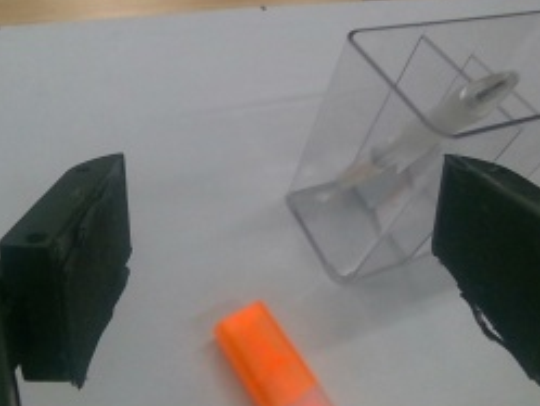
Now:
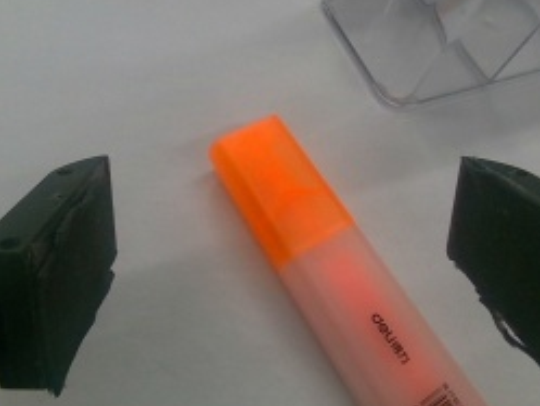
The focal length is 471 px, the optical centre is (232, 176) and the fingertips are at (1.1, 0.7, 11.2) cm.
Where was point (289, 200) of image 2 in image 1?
[272, 367]
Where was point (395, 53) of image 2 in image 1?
[342, 239]
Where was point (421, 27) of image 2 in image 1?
[361, 217]
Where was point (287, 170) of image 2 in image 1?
[269, 344]
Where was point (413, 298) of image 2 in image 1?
out of view
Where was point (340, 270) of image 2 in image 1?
out of view
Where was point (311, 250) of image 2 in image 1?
[289, 405]
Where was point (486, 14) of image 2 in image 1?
[409, 207]
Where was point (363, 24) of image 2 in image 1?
[317, 219]
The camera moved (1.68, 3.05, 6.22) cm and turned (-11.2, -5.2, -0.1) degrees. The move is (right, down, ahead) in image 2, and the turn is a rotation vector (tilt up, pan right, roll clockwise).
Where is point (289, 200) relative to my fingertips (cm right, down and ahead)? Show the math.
In image 1: (272, 367)
Lens distortion: small
Corrected for the turn = (272, 367) rotated by (11.2, 5.2, 0.1) degrees = (312, 268)
Shift in y = 268 − 200 = 68 px
Pixels from centre = 268 − 176 = 92 px
Depth = (focal length × move down − pixels from centre × move ahead) ÷ shift = (471 × 3.05 − 92 × 6.22) ÷ 68 = (1436.55 − 572.24) ÷ 68 = 864.31 ÷ 68 = 12.7 cm
Right of the camera = (x − centre x) × depth ÷ focal length = (289 − 232) × 12.7 ÷ 471 = 1.5 cm
Down from the camera = (y − centre y) × depth ÷ focal length = (200 − 176) × 12.7 ÷ 471 = 0.6 cm
From the fingertips = (right, down, depth) − fingertips = (1.5, 0.6, 12.7) − (1.1, 0.7, 11.2) = (0.4, -0.1, 1.5) cm
Between the fingers? maybe
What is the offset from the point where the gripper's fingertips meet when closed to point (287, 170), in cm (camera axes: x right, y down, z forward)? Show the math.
In image 1: (269, 344)
Lens distortion: small
Corrected for the turn = (269, 344) rotated by (11.2, 5.2, 0.1) degrees = (310, 247)
Shift in y = 247 − 170 = 77 px
Pixels from centre = 247 − 176 = 71 px
Depth = (focal length × move down − pixels from centre × move ahead) ÷ shift = (471 × 3.05 − 71 × 6.22) ÷ 77 = (1436.55 − 441.62) ÷ 77 = 994.93 ÷ 77 = 12.9 cm
Right of the camera = (x − centre x) × depth ÷ focal length = (287 − 232) × 12.9 ÷ 471 = 1.5 cm
Down from the camera = (y − centre y) × depth ÷ focal length = (170 − 176) × 12.9 ÷ 471 = -0.2 cm
From the fingertips = (right, down, depth) − fingertips = (1.5, -0.2, 12.9) − (1.1, 0.7, 11.2) = (0.4, -0.9, 1.7) cm
Between the fingers? no
